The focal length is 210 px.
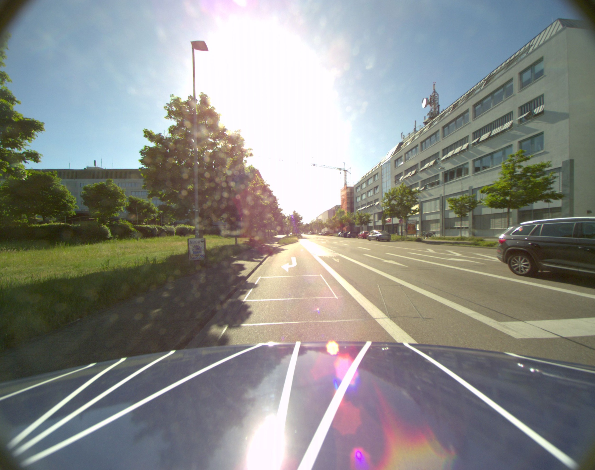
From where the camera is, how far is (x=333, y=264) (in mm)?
10302

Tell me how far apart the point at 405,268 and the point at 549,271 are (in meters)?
3.92

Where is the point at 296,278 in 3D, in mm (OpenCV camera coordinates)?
(-91, 1490, 7647)

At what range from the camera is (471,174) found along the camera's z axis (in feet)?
90.2

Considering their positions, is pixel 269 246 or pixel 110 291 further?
pixel 269 246

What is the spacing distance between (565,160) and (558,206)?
3.92 metres

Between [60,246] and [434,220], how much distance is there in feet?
152

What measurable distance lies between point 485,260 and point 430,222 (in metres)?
29.5

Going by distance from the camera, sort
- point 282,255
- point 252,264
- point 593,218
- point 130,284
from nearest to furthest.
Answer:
point 130,284 → point 252,264 → point 282,255 → point 593,218

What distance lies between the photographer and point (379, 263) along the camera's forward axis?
33.5 feet

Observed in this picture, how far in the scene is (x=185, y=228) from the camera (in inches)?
1606

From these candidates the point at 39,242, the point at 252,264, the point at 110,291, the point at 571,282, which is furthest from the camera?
the point at 39,242

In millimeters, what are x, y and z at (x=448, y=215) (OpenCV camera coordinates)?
(22807, -3338, 31867)

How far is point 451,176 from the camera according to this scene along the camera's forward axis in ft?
108

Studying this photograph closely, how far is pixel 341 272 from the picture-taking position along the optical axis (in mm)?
8302

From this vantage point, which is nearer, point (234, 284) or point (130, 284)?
point (130, 284)

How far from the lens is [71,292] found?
15.9 ft

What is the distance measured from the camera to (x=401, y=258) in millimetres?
11747

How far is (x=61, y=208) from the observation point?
2645 centimetres

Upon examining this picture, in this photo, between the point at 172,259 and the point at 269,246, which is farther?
the point at 269,246

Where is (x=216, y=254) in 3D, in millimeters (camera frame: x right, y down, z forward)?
(-5587, 1156, 14132)

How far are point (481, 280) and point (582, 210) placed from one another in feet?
73.4

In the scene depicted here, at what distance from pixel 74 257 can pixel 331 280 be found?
48.1ft
